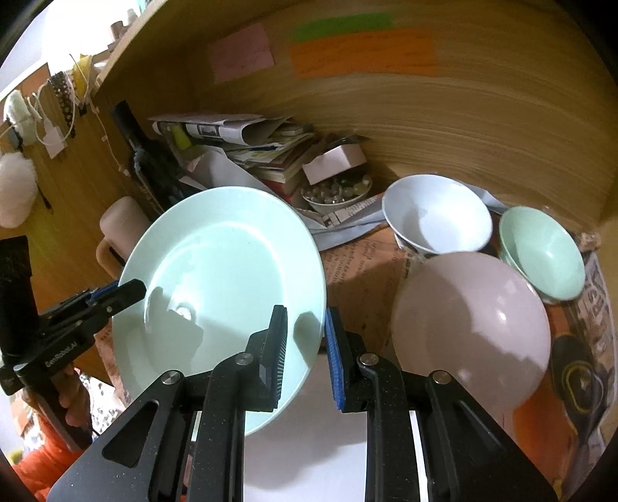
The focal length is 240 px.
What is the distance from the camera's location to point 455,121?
0.224 meters

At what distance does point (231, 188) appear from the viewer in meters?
0.164

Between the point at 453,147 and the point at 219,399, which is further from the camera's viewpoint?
the point at 453,147

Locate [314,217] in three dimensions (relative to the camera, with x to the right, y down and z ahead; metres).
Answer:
(0.018, -0.056, 0.342)

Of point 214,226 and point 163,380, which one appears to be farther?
point 214,226

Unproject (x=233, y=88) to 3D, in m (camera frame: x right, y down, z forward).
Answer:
(-0.127, -0.310, 0.350)

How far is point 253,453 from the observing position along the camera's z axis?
0.157 meters

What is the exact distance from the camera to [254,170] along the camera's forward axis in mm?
324

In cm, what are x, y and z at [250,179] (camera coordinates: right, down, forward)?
(-7.1, -10.6, 31.6)

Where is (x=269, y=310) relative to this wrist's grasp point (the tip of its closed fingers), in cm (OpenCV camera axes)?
(-2.2, -0.2, 1.7)

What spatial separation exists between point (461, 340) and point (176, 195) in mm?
393

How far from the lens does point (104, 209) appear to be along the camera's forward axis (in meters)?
0.315

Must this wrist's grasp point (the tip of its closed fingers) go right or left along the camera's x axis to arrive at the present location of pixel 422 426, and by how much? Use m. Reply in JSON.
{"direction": "right", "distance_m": 0.040}

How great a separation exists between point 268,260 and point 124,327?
0.457 feet

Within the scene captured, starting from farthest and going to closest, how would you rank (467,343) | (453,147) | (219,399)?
(453,147) → (467,343) → (219,399)

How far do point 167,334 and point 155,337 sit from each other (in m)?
0.013

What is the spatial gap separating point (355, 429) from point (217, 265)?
179mm

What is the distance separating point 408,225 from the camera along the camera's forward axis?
0.296 meters

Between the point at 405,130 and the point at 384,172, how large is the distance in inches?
3.21

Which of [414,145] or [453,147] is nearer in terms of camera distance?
[453,147]

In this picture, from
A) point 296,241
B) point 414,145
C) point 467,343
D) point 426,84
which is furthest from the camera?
point 414,145

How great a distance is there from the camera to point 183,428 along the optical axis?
53 millimetres

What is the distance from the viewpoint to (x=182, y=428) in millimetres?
53

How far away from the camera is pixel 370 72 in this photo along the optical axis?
0.235 meters

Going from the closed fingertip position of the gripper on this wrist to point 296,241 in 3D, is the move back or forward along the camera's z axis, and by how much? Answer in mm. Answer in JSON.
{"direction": "forward", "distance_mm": 20}

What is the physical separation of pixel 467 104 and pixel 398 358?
298 millimetres

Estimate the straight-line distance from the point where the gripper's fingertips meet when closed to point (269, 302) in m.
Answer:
0.029
